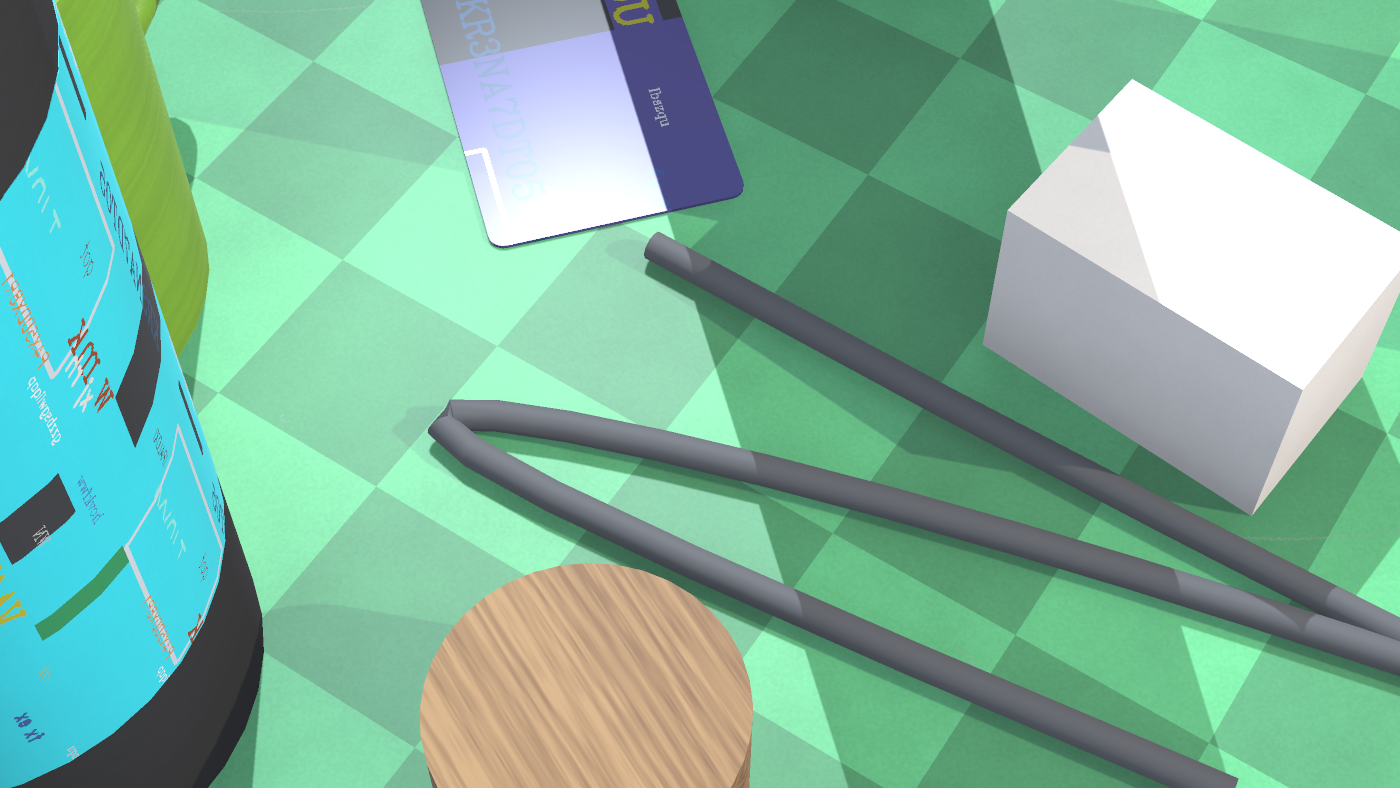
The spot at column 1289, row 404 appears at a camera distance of 0.386m.
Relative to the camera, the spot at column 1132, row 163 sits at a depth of 0.409m.
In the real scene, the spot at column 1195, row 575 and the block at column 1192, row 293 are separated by 0.052m, point to point.
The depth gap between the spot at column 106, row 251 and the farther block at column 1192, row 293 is 0.099m.
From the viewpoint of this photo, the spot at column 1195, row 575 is 0.404m away.
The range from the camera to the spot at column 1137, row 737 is 0.386m.
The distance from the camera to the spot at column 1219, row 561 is 0.408m.
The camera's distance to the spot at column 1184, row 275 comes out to 0.395m.
